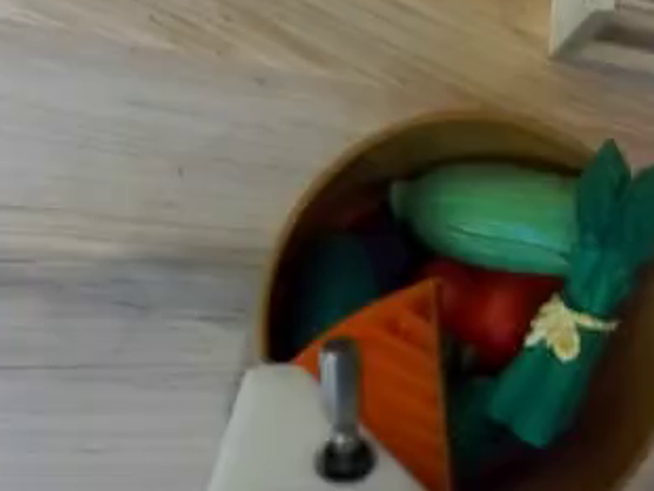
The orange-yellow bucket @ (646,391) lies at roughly 24.1 centimetres from the camera.
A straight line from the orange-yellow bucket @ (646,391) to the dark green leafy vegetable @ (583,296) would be 4.5 centimetres long.
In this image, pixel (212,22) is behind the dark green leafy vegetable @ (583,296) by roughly 10.9 centimetres.
